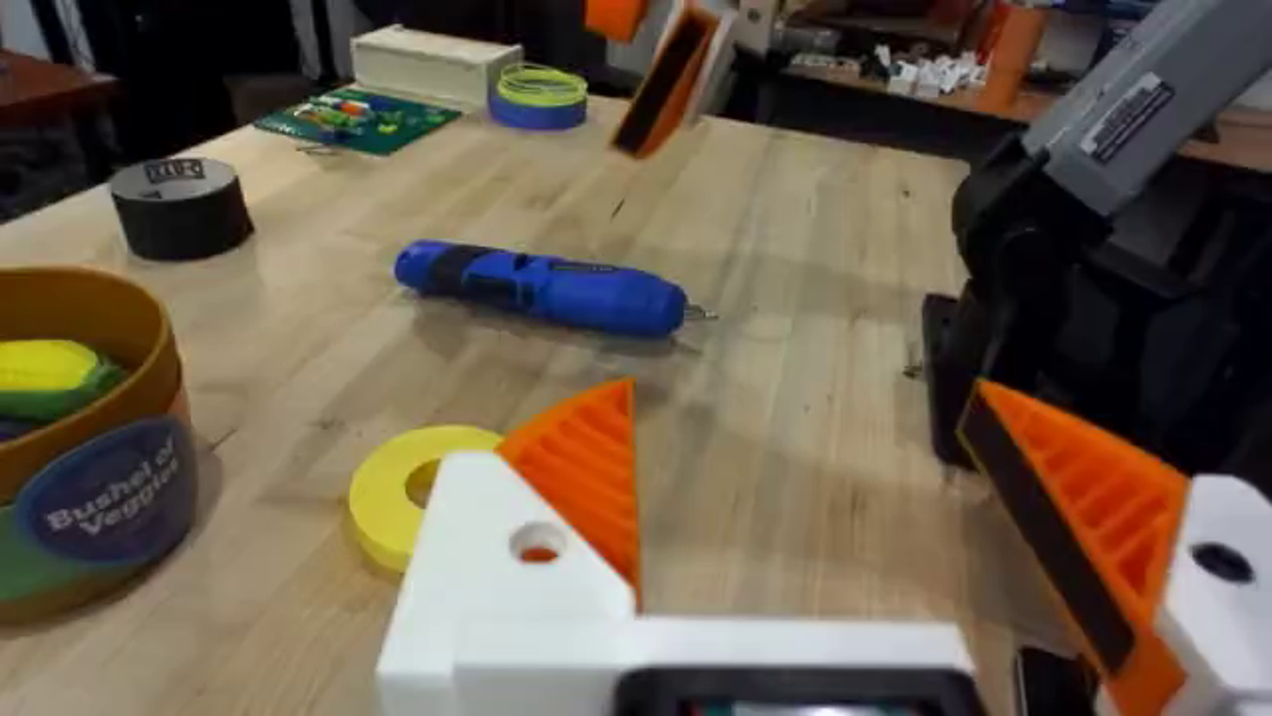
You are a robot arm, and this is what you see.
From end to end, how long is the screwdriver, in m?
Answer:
It's 0.231 metres long.
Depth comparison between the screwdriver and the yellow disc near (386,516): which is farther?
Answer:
The more distant is the screwdriver.
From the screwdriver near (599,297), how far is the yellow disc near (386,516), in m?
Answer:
I get 0.208 metres.
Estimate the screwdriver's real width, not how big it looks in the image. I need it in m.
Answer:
About 0.042 metres, judging by the image.
